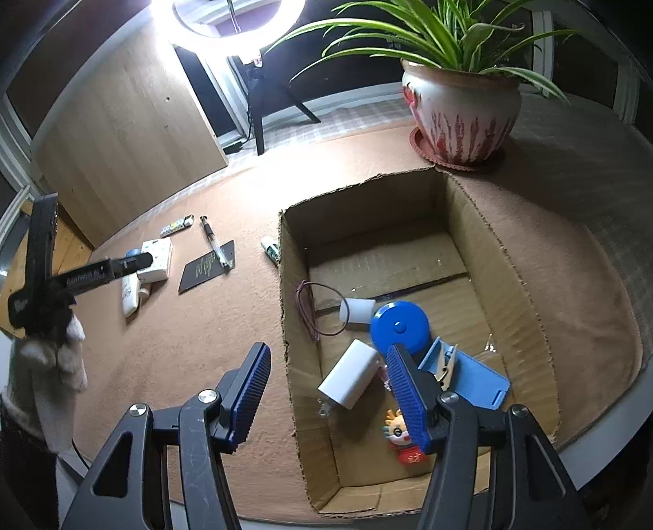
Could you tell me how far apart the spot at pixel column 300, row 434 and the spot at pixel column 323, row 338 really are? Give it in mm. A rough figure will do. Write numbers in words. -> One hundred one millimetres.
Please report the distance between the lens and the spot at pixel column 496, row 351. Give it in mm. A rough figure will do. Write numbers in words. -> One hundred seventy-two millimetres.
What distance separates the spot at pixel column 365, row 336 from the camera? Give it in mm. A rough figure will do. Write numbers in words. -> Two hundred sixteen millimetres.
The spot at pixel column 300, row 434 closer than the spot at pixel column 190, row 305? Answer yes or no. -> Yes.
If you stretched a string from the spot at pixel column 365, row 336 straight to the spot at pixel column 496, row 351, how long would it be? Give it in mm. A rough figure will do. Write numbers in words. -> One hundred nineteen millimetres.
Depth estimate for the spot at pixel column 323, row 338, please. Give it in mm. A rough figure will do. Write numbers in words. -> Two hundred twenty-six millimetres.
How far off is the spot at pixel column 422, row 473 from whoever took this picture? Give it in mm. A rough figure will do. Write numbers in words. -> One hundred forty-five millimetres.
